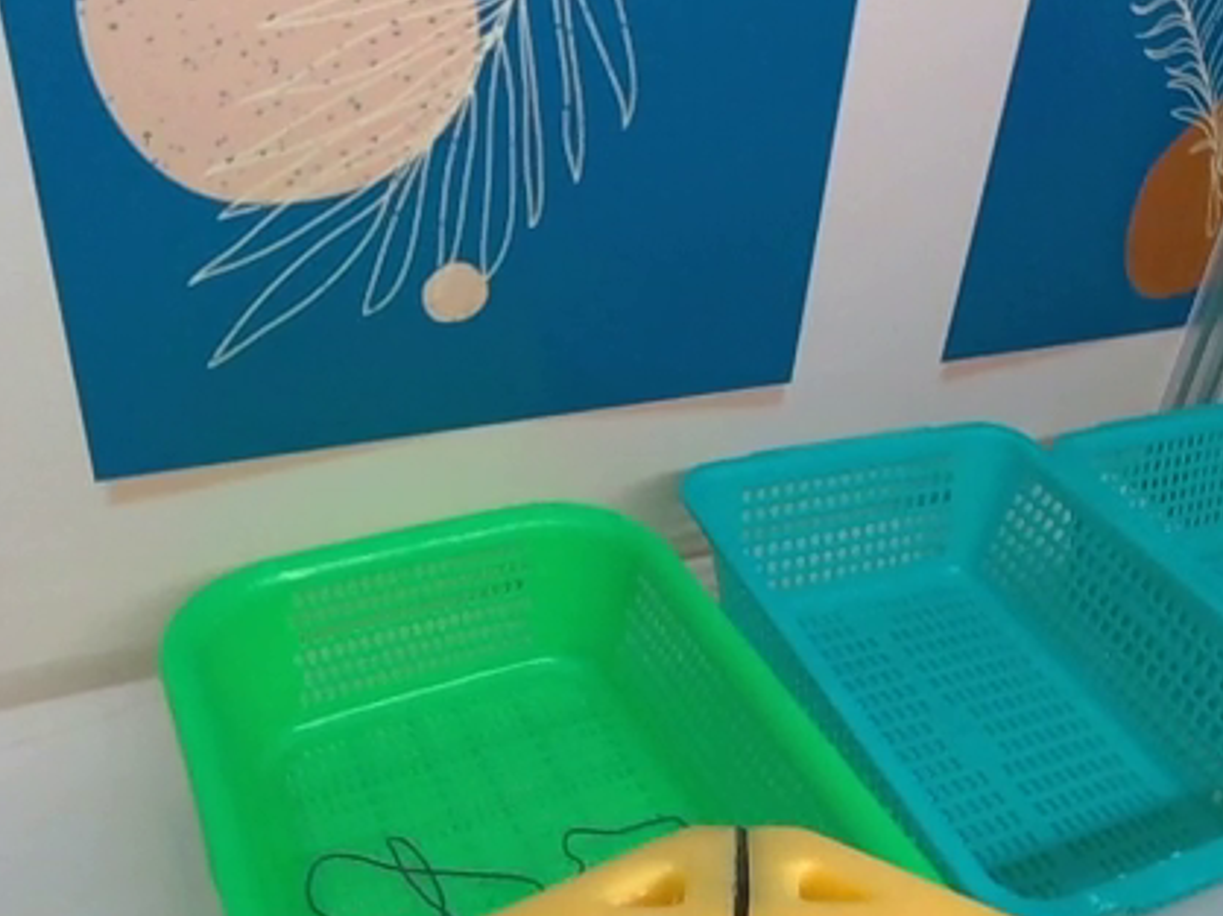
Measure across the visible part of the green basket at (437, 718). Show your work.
Real span: about 26.0 cm
Edge pixels: (202, 819), (771, 673)
Span in the image = sqrt((771 - 202)^2 + (819 - 673)^2) = 587 px
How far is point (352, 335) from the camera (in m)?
0.609
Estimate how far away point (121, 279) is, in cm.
54.1
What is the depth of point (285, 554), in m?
0.660
